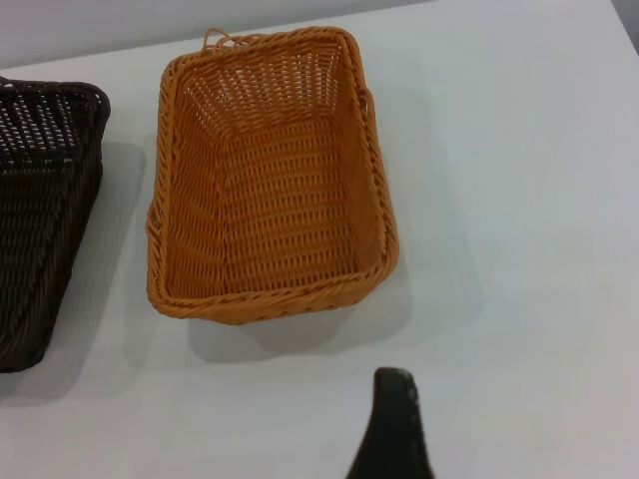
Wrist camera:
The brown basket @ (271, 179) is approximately 19.6 centimetres in width.
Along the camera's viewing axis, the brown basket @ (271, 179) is 60.7 centimetres out.
